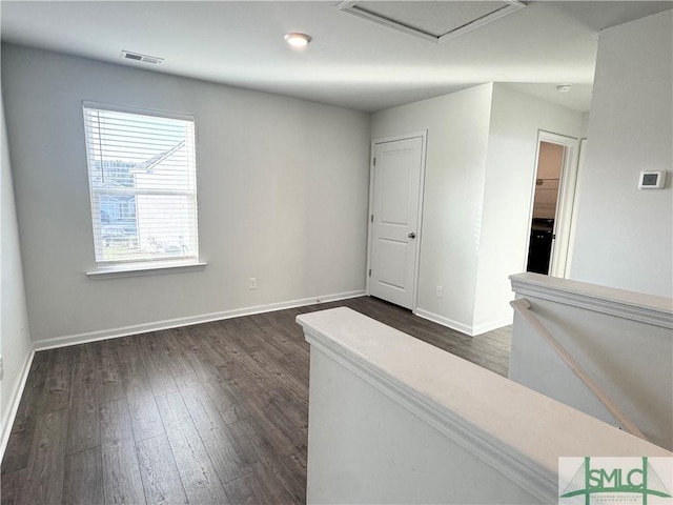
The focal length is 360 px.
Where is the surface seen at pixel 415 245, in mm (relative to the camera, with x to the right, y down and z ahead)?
(936, -81, 4219)

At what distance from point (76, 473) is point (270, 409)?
102cm

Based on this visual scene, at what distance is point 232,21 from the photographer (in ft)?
7.29

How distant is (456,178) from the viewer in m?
3.72

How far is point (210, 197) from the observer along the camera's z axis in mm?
3674

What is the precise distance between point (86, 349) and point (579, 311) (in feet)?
12.0

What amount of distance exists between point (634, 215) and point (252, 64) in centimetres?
296

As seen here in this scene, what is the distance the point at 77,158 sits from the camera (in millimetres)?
3006

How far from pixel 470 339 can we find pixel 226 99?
3461 millimetres

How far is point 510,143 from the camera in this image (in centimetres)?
362

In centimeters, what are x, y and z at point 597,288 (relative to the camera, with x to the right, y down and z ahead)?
(133, 19, 183)

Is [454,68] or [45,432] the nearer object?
[45,432]

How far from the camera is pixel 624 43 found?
2.16 meters

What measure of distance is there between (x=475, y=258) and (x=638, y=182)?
160cm

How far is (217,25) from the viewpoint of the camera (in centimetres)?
228

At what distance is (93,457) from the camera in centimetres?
186

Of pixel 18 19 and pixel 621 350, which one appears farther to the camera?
pixel 18 19

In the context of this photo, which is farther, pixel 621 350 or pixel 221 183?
pixel 221 183

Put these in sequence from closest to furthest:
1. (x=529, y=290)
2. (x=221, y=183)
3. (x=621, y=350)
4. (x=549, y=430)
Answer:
(x=549, y=430)
(x=621, y=350)
(x=529, y=290)
(x=221, y=183)

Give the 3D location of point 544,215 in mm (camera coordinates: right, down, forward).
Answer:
(3275, -589, 5645)

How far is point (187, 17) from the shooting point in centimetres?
218

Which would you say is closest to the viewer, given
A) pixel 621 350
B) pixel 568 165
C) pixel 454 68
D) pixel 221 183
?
pixel 621 350

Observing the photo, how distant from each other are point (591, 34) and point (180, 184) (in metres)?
3.47
